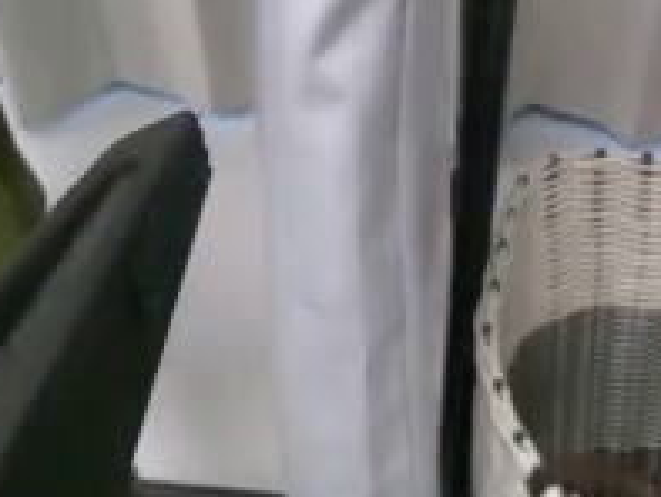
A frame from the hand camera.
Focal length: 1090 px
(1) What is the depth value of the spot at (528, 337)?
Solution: 829 millimeters.
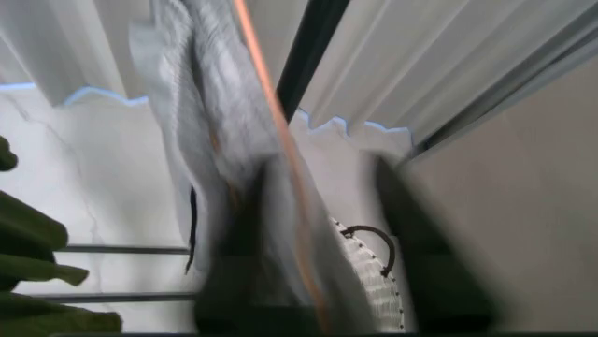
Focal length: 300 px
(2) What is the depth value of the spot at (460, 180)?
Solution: 1180 millimeters.
